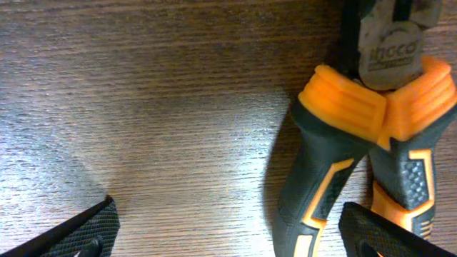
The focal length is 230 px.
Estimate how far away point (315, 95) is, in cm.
6.2
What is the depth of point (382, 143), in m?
0.068
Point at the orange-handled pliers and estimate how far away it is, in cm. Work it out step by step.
Location: (375, 109)
Opposite edges: (293, 118), (436, 140)
Span in the image = sqrt((436 - 293)**2 + (140 - 118)**2) = 145 px
Physical span ~ 3.9 cm
Depth = focal length * physical span / span in the image = 230 * 3.9 / 145 = 6.2 cm
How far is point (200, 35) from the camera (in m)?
0.065
